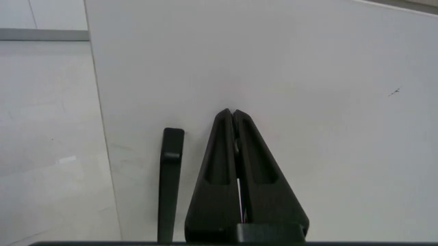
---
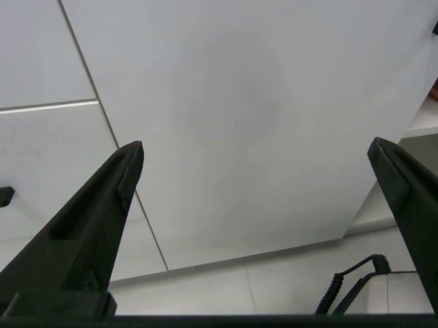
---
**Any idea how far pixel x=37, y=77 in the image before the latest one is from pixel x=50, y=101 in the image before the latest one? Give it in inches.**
8.3 in

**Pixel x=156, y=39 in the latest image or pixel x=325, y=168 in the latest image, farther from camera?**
pixel x=325, y=168 in the latest image

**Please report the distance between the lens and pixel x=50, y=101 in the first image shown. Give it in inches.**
40.0 in

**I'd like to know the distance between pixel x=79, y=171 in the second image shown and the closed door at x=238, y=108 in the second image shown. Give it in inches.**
7.9 in

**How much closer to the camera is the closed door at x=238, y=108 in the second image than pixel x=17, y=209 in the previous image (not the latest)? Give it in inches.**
13.3 in

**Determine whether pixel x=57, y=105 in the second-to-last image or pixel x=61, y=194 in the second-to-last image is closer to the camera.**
pixel x=61, y=194 in the second-to-last image

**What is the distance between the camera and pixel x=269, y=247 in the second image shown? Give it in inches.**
24.0 in

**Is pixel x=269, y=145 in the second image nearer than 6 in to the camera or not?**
no

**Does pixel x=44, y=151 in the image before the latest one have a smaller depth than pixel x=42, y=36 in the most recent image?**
no

